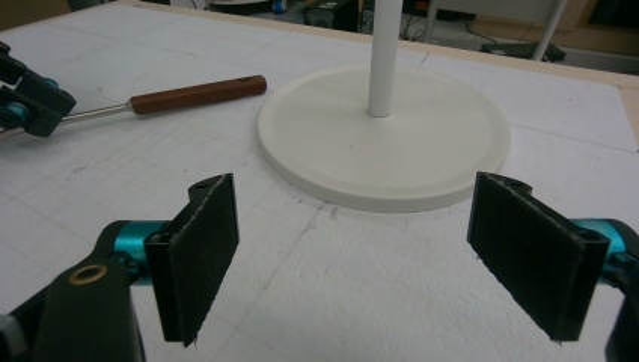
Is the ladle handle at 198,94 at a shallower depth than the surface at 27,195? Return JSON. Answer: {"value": false}
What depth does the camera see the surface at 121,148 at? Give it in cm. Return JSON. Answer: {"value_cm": 26.6}
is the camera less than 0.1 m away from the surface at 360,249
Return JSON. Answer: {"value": false}
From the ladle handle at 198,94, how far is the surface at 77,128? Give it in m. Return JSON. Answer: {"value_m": 0.110}
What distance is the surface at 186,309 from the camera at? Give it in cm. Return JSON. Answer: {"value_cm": 7.0}
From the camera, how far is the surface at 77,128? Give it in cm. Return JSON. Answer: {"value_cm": 28.9}
